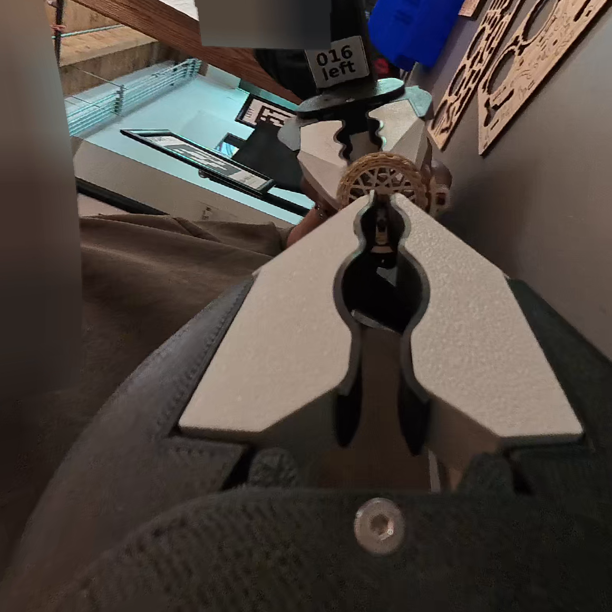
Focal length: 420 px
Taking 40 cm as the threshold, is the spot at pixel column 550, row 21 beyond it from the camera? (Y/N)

N

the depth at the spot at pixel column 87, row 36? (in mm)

4029 mm

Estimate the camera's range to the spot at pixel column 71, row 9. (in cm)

369.7 cm

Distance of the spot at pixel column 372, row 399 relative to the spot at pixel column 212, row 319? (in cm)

19.4 cm

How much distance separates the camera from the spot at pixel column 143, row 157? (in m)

4.312 m

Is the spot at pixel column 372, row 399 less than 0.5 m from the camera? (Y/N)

Y

